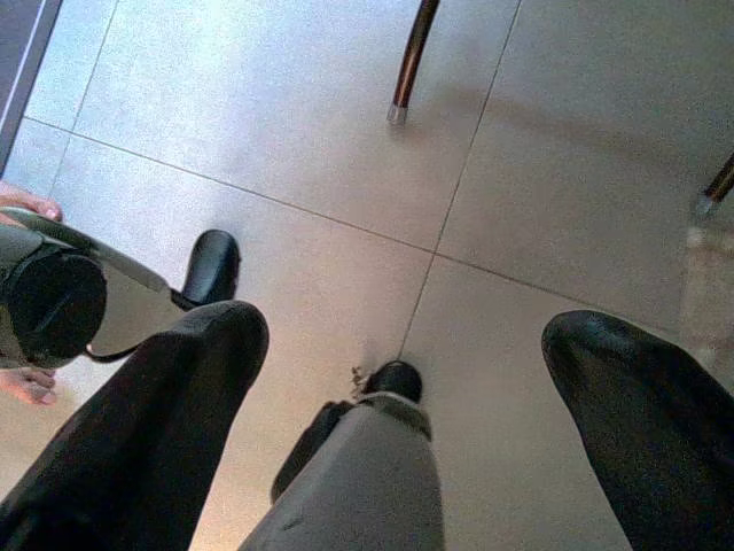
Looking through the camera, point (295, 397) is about 0.63 metres away.
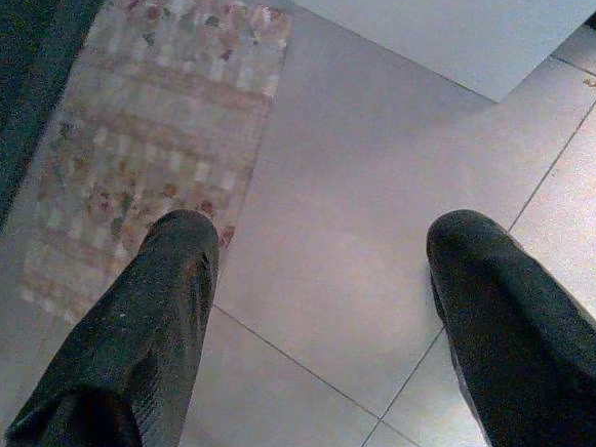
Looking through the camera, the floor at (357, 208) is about 0.61 metres away.
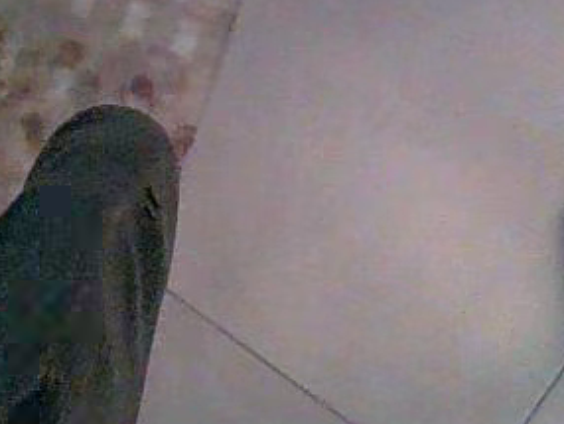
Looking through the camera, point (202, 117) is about 0.65 metres away.
